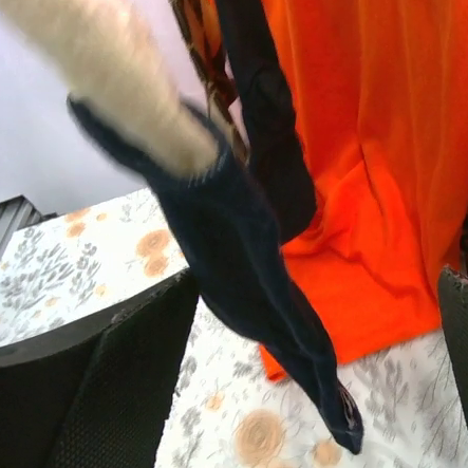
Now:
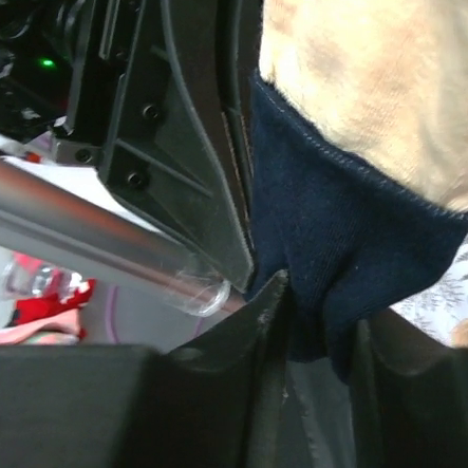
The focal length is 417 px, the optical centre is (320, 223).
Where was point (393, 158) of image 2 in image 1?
out of view
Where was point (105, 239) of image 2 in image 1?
moved
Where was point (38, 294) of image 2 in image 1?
out of view
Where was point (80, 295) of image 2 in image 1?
out of view
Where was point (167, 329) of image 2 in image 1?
out of view
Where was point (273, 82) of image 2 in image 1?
moved
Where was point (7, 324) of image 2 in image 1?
out of view
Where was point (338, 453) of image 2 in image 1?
out of view
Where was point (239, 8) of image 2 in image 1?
out of view
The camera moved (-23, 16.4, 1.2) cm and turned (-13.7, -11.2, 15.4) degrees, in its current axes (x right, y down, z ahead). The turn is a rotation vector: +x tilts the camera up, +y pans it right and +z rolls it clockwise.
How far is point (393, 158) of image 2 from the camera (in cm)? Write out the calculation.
Same point in image 1: out of view, so can't triangulate
Depth: about 8.6 cm
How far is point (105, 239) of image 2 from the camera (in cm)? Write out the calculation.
Same point in image 1: it moved, so can't triangulate
Depth: about 13.6 cm
